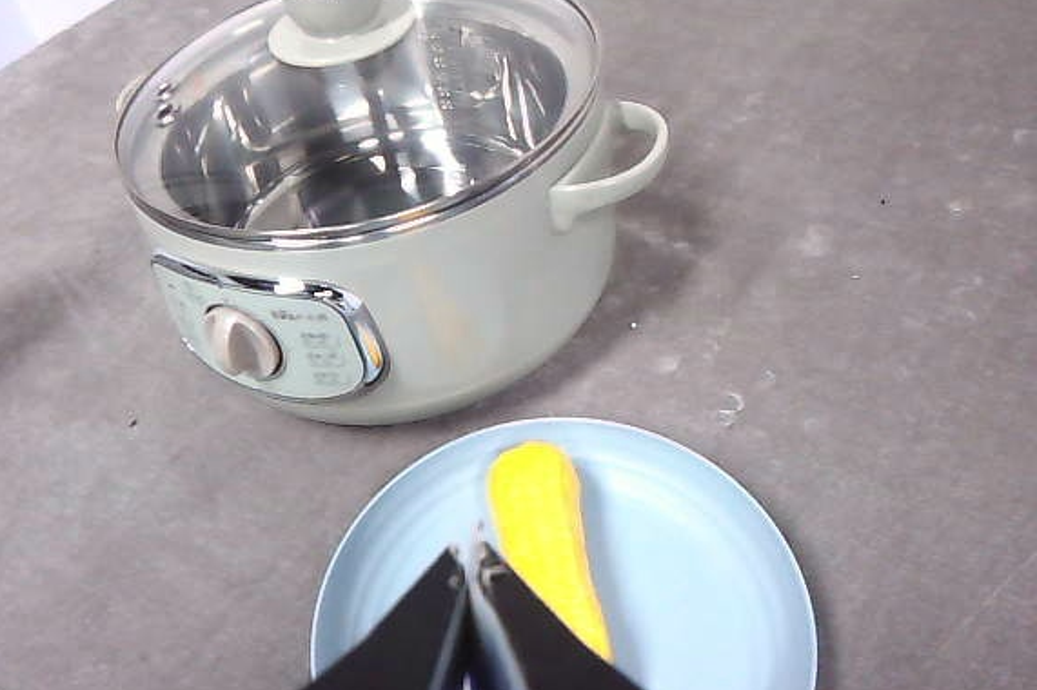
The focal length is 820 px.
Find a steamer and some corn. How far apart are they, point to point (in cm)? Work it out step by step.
Steamer: at (420, 322), depth: about 36.1 cm
Corn: at (545, 538), depth: about 33.7 cm
Offset in the image plane: about 10.6 cm
Depth offset = 36.1 - 33.7 = 2.4 cm
Total distance = sqrt(offset in the image plane^2 + depth offset^2) = sqrt(10.6^2 + 2.4^2) = 10.9 cm
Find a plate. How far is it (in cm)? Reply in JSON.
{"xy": [692, 594], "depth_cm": 34.9}
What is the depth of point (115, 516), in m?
0.43
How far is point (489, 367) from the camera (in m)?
0.39
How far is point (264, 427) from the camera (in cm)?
45.2
